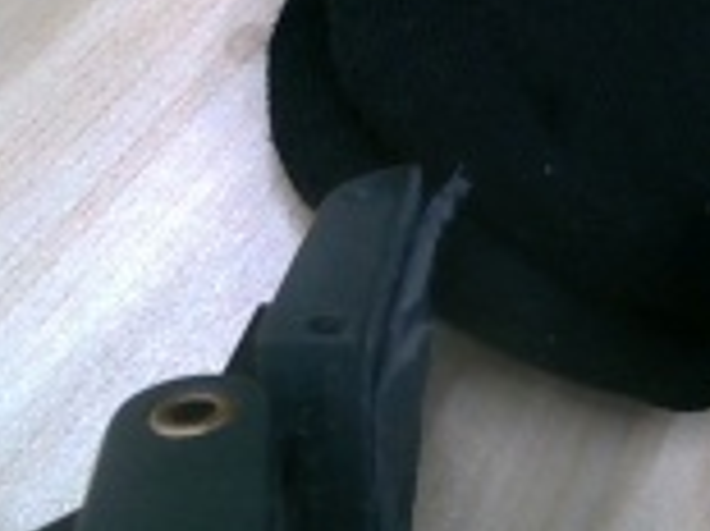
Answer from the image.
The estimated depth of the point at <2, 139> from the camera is 5 inches.
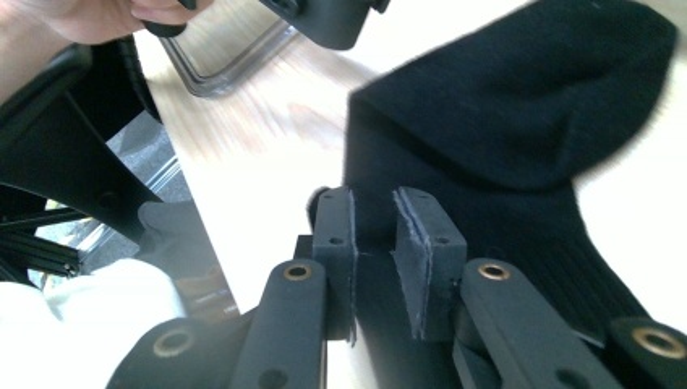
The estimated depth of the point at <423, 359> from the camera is 3 inches.
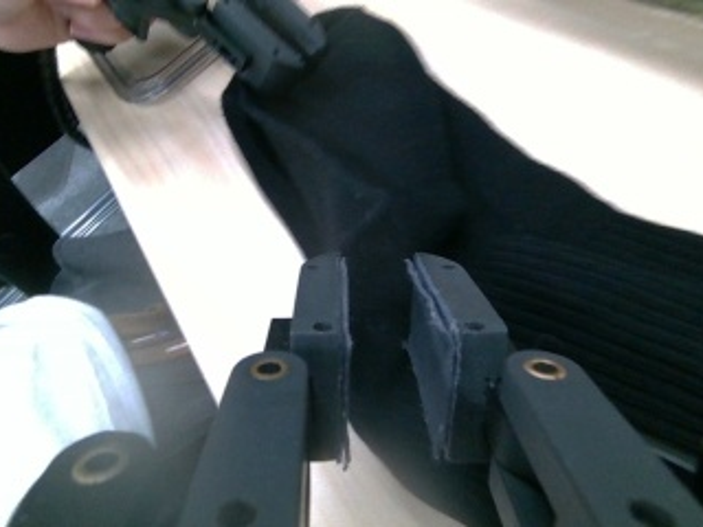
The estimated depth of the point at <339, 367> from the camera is 3 inches.
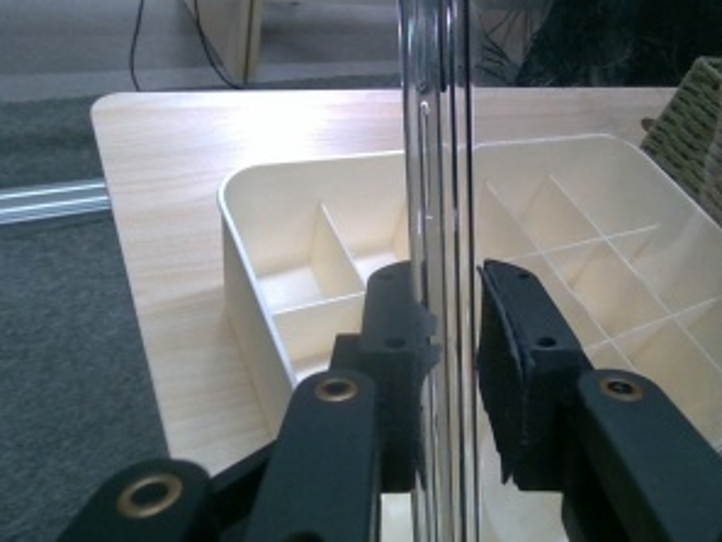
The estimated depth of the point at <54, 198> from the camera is 44 inches.
